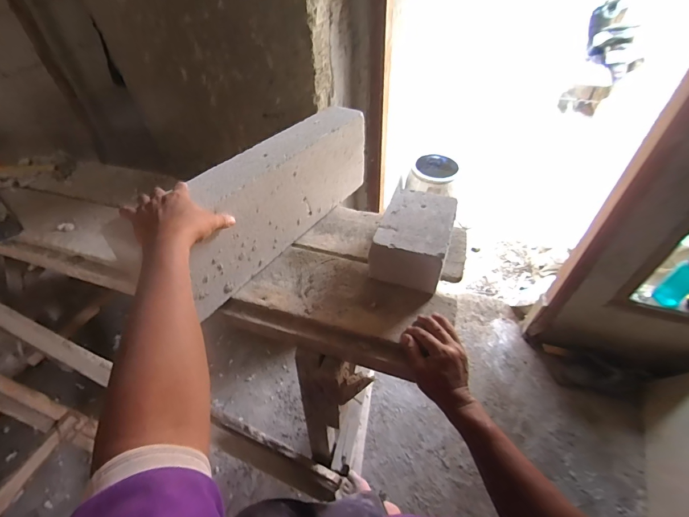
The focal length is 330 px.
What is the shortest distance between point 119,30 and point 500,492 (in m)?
1.361

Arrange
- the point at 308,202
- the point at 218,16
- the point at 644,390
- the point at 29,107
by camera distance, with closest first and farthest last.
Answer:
the point at 308,202 → the point at 218,16 → the point at 644,390 → the point at 29,107

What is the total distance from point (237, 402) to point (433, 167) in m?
1.860

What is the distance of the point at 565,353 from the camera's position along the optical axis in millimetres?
1412

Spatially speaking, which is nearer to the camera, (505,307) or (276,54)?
(276,54)

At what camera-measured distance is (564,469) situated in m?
1.176

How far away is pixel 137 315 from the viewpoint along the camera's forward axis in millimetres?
332

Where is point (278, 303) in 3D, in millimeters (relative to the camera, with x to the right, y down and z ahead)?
(-125, 85, 623)

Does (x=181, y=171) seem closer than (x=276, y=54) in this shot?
No

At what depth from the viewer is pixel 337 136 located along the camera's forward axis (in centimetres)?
73.0

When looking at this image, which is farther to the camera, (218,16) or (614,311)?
(614,311)

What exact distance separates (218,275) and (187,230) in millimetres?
170

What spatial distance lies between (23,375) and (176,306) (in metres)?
1.785

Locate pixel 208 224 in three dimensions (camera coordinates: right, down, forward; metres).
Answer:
(-0.197, -0.050, 0.478)

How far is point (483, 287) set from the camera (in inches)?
75.49

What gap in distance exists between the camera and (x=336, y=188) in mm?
800

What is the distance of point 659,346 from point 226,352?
69.42 inches

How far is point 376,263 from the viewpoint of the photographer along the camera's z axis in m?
0.632

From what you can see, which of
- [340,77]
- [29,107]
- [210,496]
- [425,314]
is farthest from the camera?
[29,107]

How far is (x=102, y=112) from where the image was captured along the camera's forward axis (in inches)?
64.40

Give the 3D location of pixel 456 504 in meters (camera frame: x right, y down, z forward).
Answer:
(0.399, 0.872, 1.176)

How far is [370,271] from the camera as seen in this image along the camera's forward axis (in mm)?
651

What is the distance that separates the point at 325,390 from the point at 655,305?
1.207m
